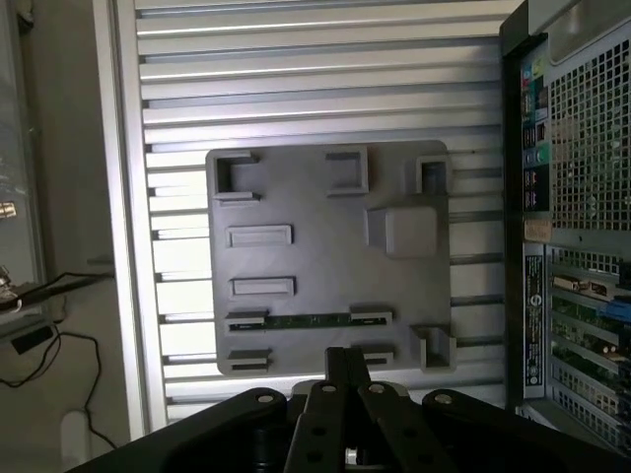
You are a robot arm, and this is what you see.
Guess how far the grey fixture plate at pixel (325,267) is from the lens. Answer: 35.3 cm
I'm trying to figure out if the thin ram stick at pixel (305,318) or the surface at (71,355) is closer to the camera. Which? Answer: The thin ram stick at pixel (305,318)
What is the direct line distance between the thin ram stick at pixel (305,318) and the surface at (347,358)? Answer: 22.0 cm
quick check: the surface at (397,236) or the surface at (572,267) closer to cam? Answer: The surface at (397,236)
